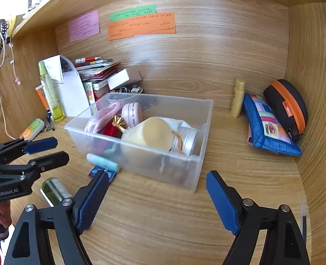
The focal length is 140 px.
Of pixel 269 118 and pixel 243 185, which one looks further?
pixel 269 118

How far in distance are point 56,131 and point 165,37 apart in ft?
1.379

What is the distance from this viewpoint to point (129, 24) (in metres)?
0.320

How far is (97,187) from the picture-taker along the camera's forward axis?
3.40 inches

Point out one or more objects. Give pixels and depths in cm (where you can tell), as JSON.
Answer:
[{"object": "cream jar", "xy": [150, 134], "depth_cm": 19.1}, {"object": "blue pouch", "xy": [269, 127], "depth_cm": 22.1}, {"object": "clear plastic bin", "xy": [202, 129]}, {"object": "pale teal tube", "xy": [104, 163], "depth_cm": 23.4}, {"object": "black-orange case", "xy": [288, 105]}, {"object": "yellow tube", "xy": [238, 101], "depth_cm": 32.8}]

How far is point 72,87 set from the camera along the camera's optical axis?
1.143ft

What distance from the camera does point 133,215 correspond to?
17.6 centimetres

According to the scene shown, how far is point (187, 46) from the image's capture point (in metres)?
0.331

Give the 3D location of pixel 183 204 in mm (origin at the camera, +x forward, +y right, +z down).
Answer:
(189, 30, 103)

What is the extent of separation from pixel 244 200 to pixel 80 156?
0.307 m

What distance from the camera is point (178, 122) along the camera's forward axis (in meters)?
0.237

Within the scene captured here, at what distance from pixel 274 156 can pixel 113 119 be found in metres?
0.357

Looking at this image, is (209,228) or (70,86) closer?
(209,228)

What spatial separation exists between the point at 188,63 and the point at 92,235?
42.6cm

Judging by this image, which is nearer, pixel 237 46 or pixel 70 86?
pixel 237 46

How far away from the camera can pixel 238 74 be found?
0.332 meters

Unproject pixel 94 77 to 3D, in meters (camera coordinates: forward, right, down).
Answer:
(0.339, -0.182, -0.150)

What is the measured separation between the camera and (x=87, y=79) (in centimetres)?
34.5
